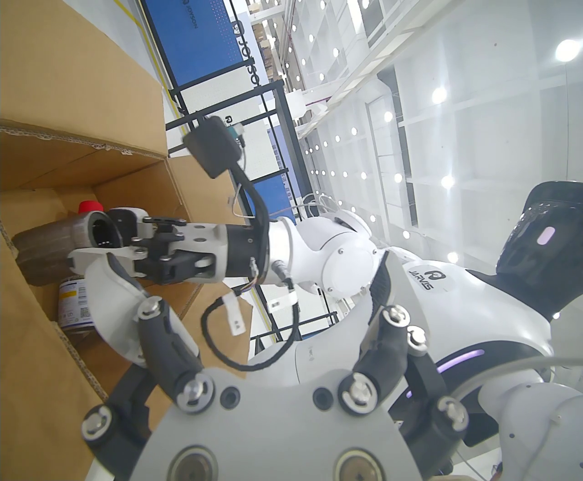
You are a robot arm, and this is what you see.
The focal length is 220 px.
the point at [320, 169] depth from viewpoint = 7316 mm.
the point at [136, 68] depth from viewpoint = 288 mm.
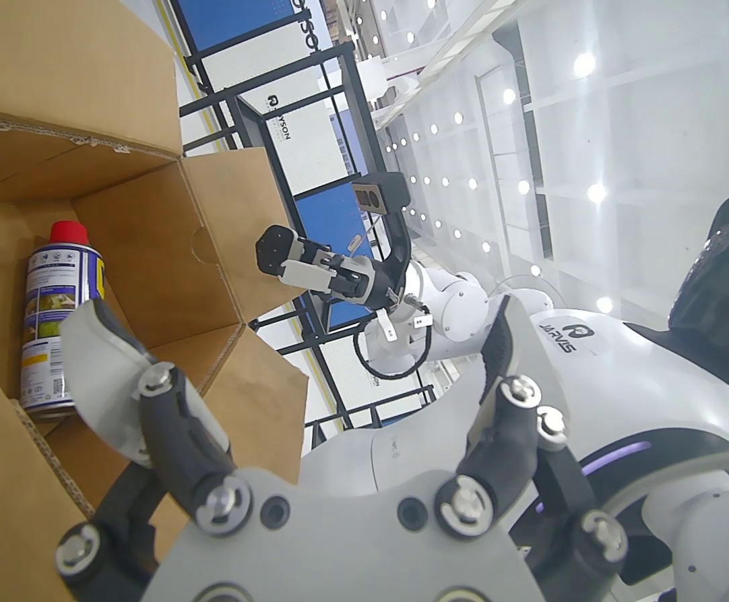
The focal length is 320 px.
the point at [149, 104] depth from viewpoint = 298 mm.
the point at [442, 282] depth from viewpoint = 400 mm.
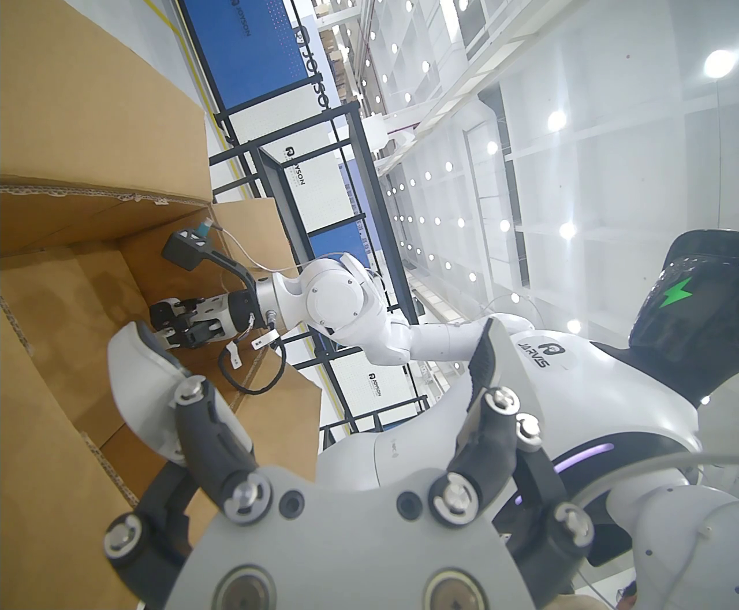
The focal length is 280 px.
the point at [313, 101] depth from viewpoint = 2627 mm.
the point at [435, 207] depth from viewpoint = 6861 mm.
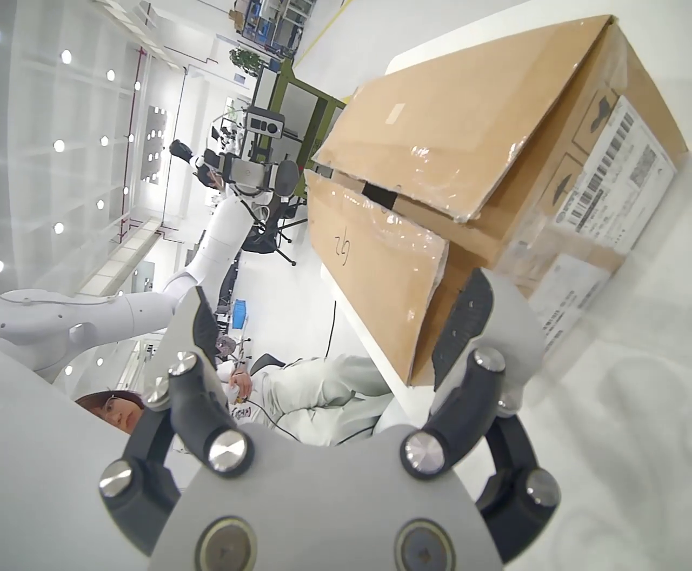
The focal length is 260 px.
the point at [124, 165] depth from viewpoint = 5560 mm.
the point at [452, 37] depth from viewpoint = 411 mm.
